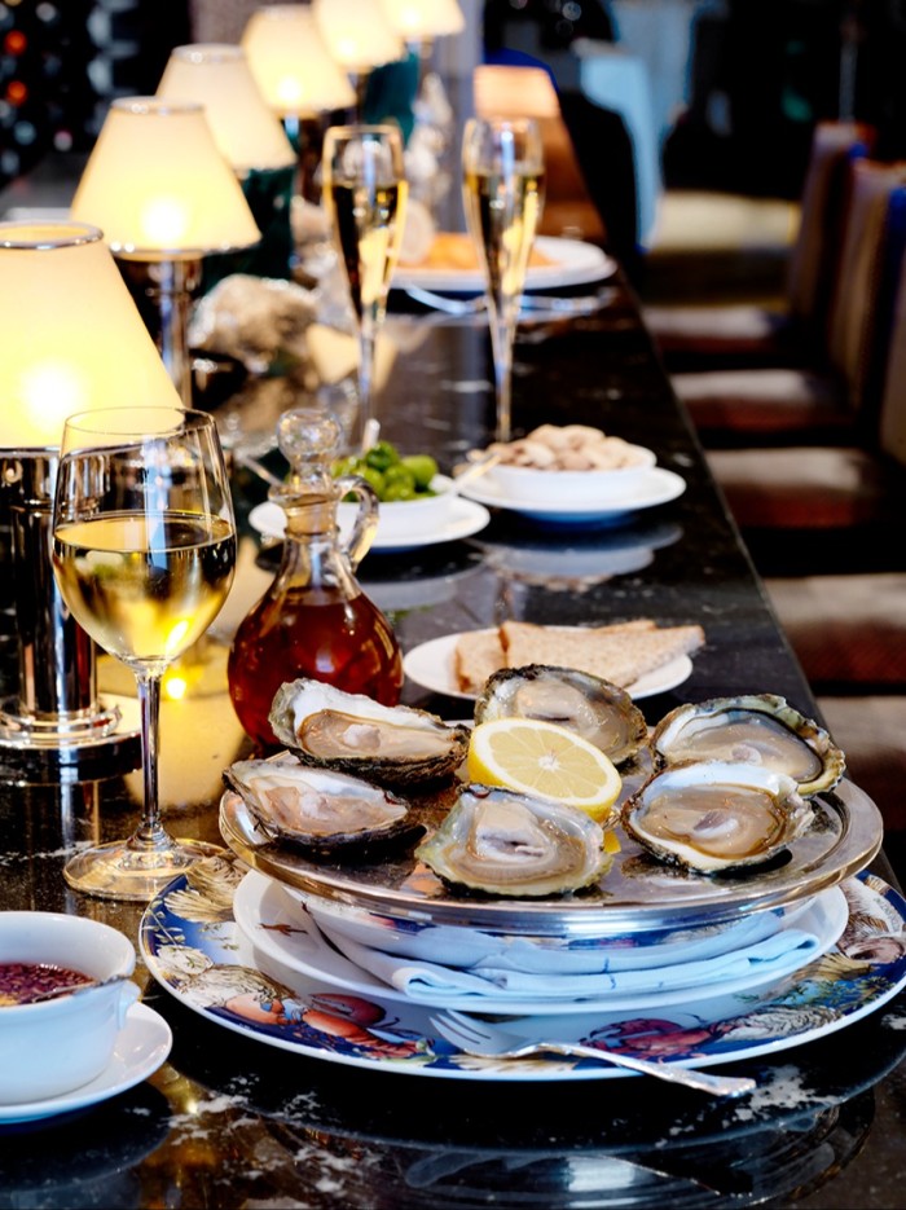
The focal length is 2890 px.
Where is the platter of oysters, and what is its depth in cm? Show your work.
Position in the image: (536, 850)
Edge pixels: (220, 809), (878, 819)
Size in the image = √((878 − 220)² + (819 − 809)²) = 658 px
Actual size ≈ 27.0 cm
Distance from the camera = focal length × actual size / size in the image = 2890 × 27.0 / 658 = 118.6 cm
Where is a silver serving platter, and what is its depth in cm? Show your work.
Position in the image: (588, 909)
Edge pixels: (246, 862), (872, 857)
Size in the image = √((872 − 246)² + (862 − 857)²) = 626 px
Actual size ≈ 24.9 cm
Distance from the camera = focal length × actual size / size in the image = 2890 × 24.9 / 626 = 115.0 cm
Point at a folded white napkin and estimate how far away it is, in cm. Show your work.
Position in the image: (576, 988)
Edge pixels: (351, 960), (817, 953)
Size in the image = √((817 − 351)² + (960 − 953)²) = 466 px
Actual size ≈ 18.5 cm
Distance from the camera = focal length × actual size / size in the image = 2890 × 18.5 / 466 = 114.7 cm
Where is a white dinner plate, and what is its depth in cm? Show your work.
Position in the image: (652, 985)
Edge pixels: (243, 933), (813, 959)
Size in the image = √((813 − 243)² + (959 − 933)²) = 571 px
Actual size ≈ 23.4 cm
Distance from the camera = focal length × actual size / size in the image = 2890 × 23.4 / 571 = 118.4 cm
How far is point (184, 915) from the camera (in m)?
1.246
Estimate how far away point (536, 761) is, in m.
1.243
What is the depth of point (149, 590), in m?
1.316
